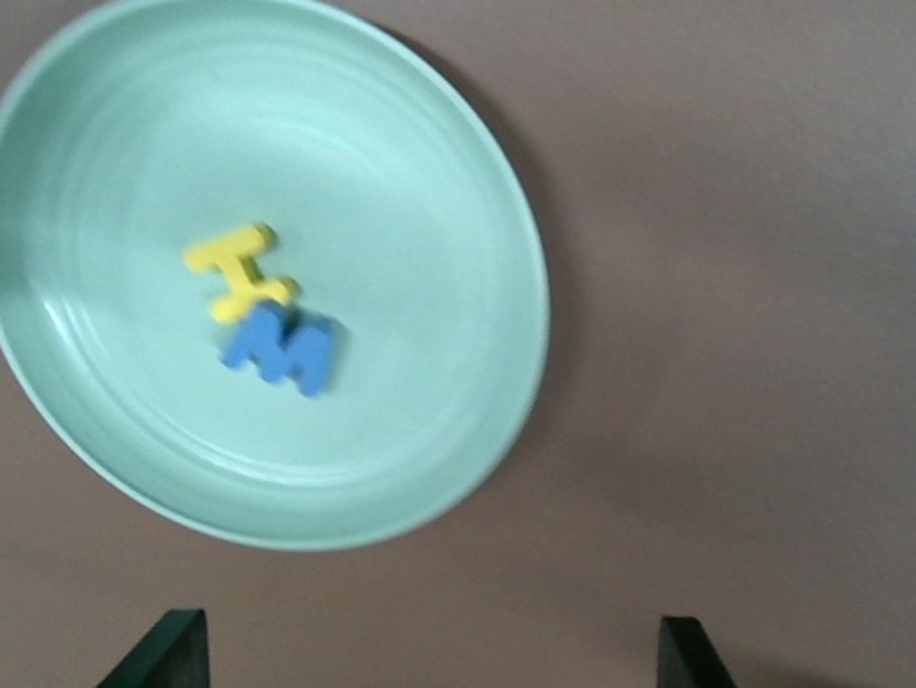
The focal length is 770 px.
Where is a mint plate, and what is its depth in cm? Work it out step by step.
Location: (438, 180)
Endpoints: (42, 47), (477, 482)
Size in pixels = sqrt((477 - 42)^2 + (482 - 47)^2) = 615 px
Physical size: about 19.8 cm
Distance = focal length * physical size / size in pixels = 770 * 19.8 / 615 = 24.8 cm
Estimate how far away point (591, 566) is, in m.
0.32
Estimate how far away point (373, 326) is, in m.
0.28
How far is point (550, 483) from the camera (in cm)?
30.9
